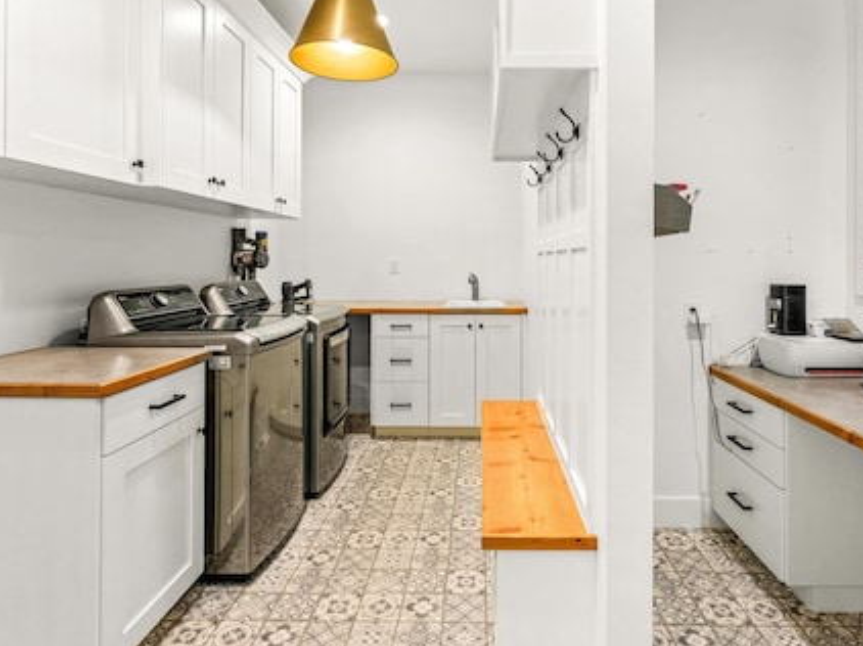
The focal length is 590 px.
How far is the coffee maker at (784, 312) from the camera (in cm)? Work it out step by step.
Edge pixels: (786, 284), (786, 335)
Physical span ~ 22.6 cm
Apparent span = 335 - 284 = 51 px
Distance = focal length * physical span / apparent span = 590 * 22.6 / 51 = 261.5 cm
